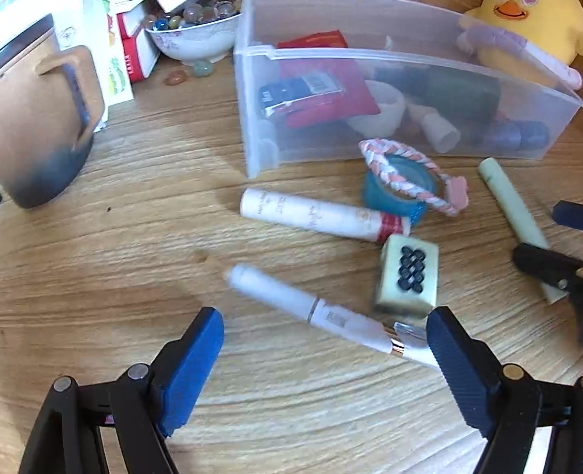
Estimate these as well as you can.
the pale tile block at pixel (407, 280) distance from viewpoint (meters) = 0.12
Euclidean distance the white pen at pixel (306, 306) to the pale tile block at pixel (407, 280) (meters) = 0.04
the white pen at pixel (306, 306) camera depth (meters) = 0.12
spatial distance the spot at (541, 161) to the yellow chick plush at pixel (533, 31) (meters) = 0.16
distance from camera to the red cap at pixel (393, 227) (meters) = 0.13
